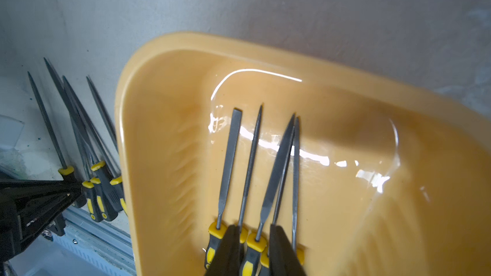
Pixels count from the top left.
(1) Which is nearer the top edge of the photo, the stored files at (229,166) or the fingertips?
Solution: The stored files at (229,166)
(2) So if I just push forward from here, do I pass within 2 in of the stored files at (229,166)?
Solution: Yes
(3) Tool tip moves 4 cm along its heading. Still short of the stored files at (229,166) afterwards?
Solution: Yes
